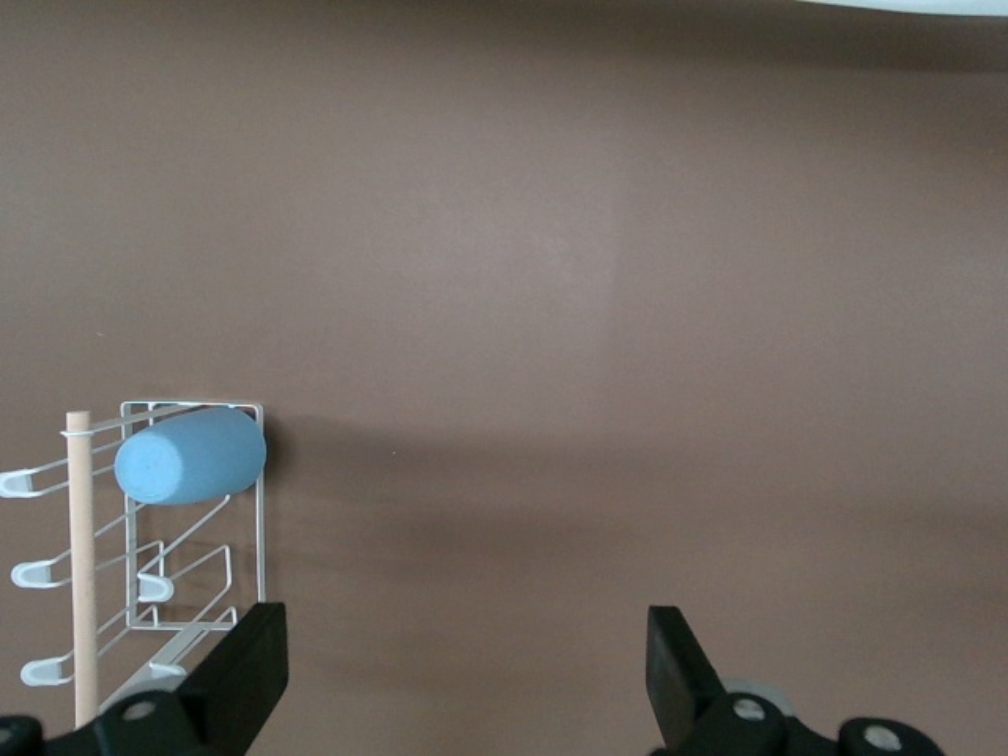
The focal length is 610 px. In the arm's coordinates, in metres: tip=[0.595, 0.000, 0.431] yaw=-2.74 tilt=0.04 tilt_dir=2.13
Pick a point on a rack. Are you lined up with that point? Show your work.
Rack: pixel (151, 583)
Going straight down, the gripper lands at: (496, 393)
Gap right in the image ≈ -0.257 m
Gap up in the image ≈ -0.118 m
Image right, in the arm's axes = (cos(yaw), sin(yaw)) = (cos(-2.74), sin(-2.74)) = (-0.920, -0.391)
Image up, in the arm's axes = (-sin(yaw), cos(yaw)) = (0.391, -0.920)
Move = gap right × image right + gap up × image up = -0.257 × (-0.920, -0.391) + (-0.118) × (0.391, -0.920) = (0.190, 0.209) m
Goal = tip + move = (0.595, 0.000) + (0.190, 0.209) = (0.785, 0.209) m
Length of the move = √(0.190² + 0.209²) = 0.282 m
Lined up (within 0.02 m)? 0.282 ≥ 0.02, so no
